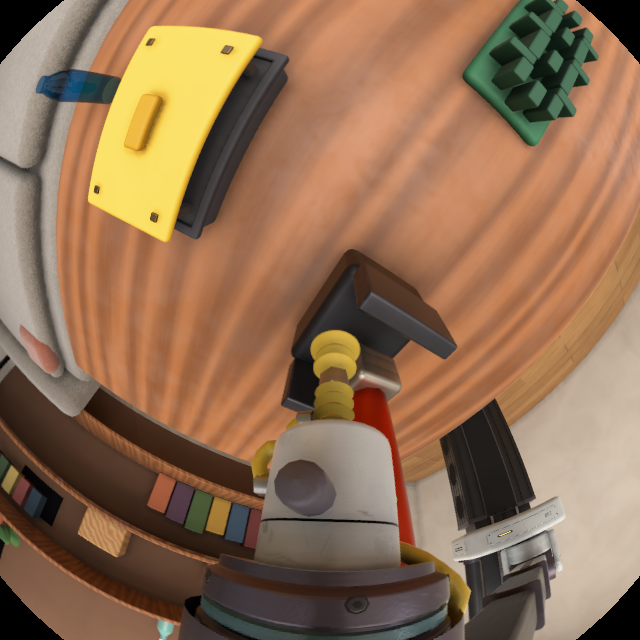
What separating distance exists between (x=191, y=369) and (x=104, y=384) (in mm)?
284

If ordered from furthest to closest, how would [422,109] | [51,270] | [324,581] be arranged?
1. [51,270]
2. [422,109]
3. [324,581]

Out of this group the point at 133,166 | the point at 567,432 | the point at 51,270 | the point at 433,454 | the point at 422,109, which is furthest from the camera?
the point at 433,454

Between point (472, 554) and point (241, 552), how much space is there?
1.613 m

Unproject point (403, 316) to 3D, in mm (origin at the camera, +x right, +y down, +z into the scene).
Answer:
(44, -2, 125)

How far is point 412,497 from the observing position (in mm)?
2247

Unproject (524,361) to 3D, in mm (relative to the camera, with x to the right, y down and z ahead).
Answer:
(279, 57, 253)

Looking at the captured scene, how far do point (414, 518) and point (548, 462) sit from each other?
1.585 metres

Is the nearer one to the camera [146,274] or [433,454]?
[146,274]

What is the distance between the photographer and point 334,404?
0.282 ft

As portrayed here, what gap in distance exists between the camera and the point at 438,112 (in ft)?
0.416

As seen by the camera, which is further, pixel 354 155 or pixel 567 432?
pixel 567 432

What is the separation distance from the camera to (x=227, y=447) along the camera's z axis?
411mm

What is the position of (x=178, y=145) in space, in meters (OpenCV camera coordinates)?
(-0.080, -0.098, 0.098)

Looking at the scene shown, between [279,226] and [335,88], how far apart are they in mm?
123

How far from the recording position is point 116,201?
114mm

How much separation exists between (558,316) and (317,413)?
33.2 centimetres

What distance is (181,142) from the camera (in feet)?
0.320

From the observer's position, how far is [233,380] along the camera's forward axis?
296 millimetres

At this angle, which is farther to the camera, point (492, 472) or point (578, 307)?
point (492, 472)

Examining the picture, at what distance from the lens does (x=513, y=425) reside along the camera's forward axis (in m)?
1.714

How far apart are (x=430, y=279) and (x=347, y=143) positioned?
0.444ft

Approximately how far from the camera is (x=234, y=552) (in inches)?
43.94
